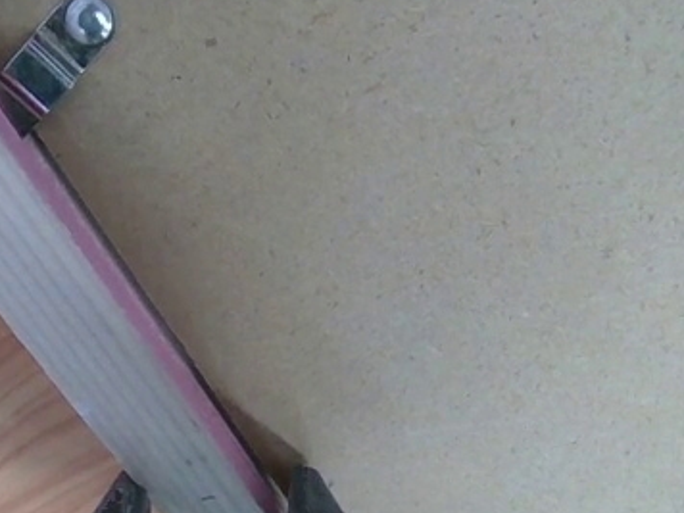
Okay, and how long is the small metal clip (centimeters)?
2.0 centimetres
